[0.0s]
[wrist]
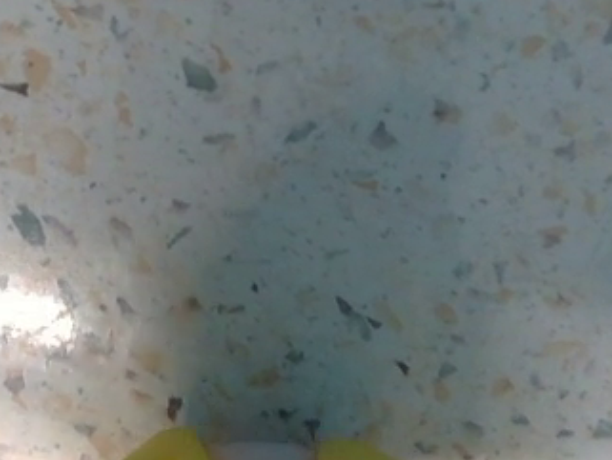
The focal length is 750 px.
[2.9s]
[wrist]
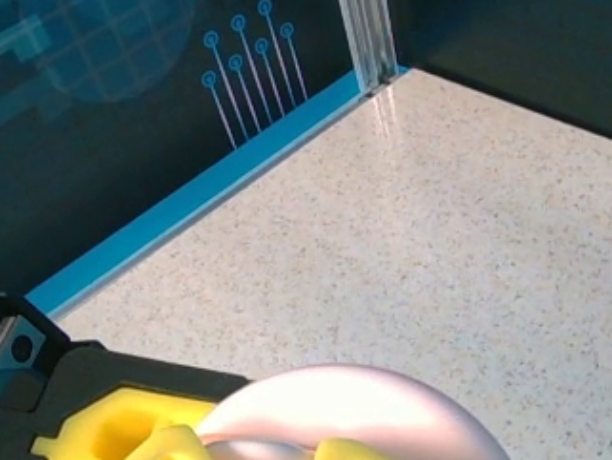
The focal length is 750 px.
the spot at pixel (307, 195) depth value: 76.0cm
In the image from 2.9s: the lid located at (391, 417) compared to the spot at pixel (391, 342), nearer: the lid located at (391, 417)
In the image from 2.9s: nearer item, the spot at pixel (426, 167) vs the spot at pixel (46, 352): the spot at pixel (46, 352)
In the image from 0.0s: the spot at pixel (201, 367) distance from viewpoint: 9.3cm
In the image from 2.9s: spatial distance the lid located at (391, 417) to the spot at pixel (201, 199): 72.8cm
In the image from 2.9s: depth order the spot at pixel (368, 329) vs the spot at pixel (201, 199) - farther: the spot at pixel (201, 199)
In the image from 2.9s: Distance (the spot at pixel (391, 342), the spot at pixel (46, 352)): 46.3cm
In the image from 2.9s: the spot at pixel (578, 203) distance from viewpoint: 67.0cm
